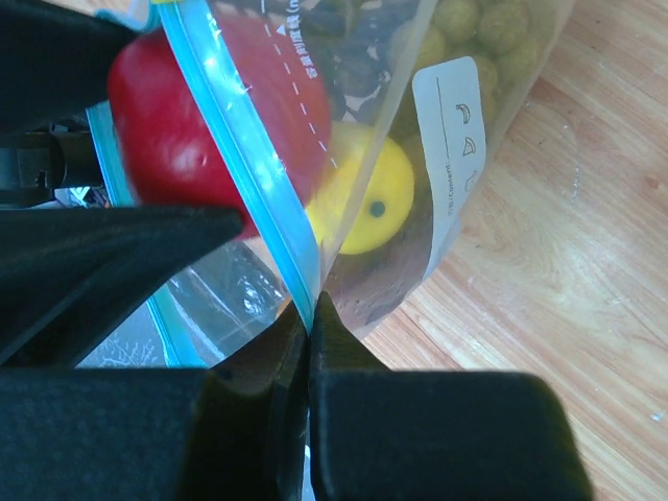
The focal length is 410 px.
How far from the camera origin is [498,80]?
0.28m

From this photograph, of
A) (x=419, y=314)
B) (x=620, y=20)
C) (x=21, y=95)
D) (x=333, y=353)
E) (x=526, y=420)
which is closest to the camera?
(x=526, y=420)

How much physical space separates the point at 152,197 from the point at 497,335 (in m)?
0.29

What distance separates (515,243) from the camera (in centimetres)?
30.4

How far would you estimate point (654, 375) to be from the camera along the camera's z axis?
281 millimetres

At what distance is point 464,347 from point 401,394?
0.33 m

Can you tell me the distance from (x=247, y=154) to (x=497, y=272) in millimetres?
265

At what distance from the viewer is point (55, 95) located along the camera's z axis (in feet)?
0.48

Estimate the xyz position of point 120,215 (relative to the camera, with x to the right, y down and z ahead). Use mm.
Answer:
(-53, -8, 103)

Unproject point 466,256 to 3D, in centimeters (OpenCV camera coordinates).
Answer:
(10.8, 0.7, 32.3)

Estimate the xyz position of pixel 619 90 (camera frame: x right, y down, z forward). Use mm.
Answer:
(185, -101, 257)

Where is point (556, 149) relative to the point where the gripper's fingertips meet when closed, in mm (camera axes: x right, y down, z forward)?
(163, -88, 130)

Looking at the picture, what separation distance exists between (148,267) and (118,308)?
1.9 cm

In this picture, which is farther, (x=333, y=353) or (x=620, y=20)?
(x=620, y=20)

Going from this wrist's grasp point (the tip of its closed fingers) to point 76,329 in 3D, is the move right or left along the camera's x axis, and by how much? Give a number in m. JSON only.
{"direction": "left", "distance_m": 0.069}

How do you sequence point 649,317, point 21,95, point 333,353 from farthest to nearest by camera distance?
point 649,317 > point 21,95 > point 333,353

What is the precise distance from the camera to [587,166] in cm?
27.4

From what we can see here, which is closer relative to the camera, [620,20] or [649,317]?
[620,20]

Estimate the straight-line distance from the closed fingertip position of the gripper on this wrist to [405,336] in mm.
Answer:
233

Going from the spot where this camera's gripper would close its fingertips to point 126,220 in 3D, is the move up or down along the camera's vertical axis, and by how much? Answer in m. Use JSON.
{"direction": "up", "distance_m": 0.026}

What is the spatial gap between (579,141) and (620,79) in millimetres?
42

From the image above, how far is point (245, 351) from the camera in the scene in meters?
0.09

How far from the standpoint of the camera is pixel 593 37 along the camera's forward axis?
0.26 meters

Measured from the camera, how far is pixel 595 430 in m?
0.31

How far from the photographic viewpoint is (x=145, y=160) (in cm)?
12.5

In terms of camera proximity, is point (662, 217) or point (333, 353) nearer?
point (333, 353)

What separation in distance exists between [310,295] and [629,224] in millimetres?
261
